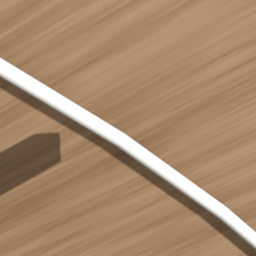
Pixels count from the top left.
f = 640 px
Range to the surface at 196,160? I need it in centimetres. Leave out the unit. 20.5
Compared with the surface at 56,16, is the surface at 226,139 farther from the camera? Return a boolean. true
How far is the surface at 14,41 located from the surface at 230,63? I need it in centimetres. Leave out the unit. 6.1
